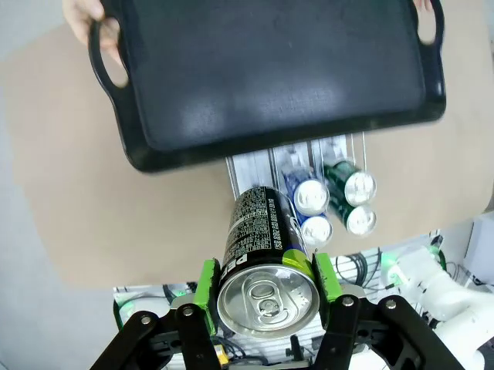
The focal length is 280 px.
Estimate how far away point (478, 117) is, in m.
0.50
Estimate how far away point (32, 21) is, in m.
0.40
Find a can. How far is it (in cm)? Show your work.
Pixel: (357, 184)
Endpoints: (339, 189), (361, 169)
Size in pixels = √((361 − 339)² + (189 − 169)²) = 30 px
Actual size ≈ 4.4 cm
Distance from the camera = focal length × actual size / size in pixels = 280 × 4.4 / 30 = 41.1 cm
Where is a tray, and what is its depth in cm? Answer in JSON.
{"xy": [232, 77], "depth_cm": 28.6}
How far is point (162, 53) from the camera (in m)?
0.27
